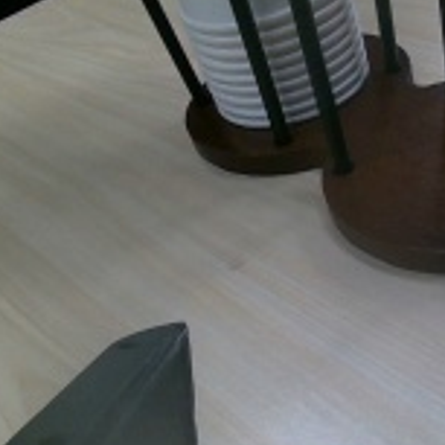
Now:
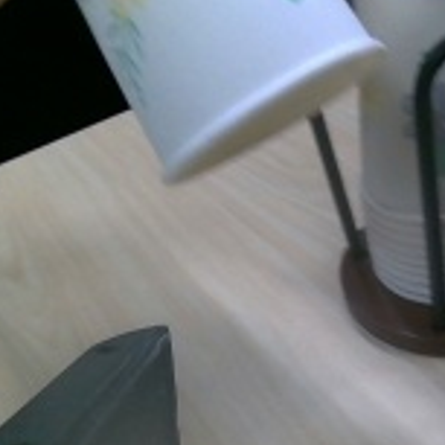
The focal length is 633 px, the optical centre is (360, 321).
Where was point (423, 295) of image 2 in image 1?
[261, 117]
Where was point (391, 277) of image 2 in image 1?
[229, 107]
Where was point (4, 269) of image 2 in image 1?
out of view
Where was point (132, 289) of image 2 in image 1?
out of view
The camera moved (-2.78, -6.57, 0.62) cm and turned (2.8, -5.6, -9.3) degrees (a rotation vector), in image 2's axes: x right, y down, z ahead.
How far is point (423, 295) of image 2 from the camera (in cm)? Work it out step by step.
Match in image 1: (261, 117)
Lens distortion: small
With the camera's turn undone = (261, 117) rotated by (-2.8, 5.6, 9.3) degrees = (355, 144)
Parallax in y = 144 - 295 = -151 px
Pixels from centre = 144 - 321 = -177 px
Depth = (focal length · move down - pixels from centre · move ahead) / parallax = (633 · (-6.57) - (-177) · 0.62) / (-151) = (-4158.81 - (-109.74)) / (-151) = -4049.07 / (-151) = 26.8 cm
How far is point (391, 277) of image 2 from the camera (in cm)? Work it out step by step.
Match in image 1: (229, 107)
Lens distortion: small
With the camera's turn undone = (229, 107) rotated by (-2.8, 5.6, 9.3) degrees = (326, 130)
Parallax in y = 130 - 277 = -147 px
Pixels from centre = 130 - 321 = -191 px
Depth = (focal length · move down - pixels from centre · move ahead) / parallax = (633 · (-6.57) - (-191) · 0.62) / (-147) = (-4158.81 - (-118.42)) / (-147) = -4040.39 / (-147) = 27.5 cm
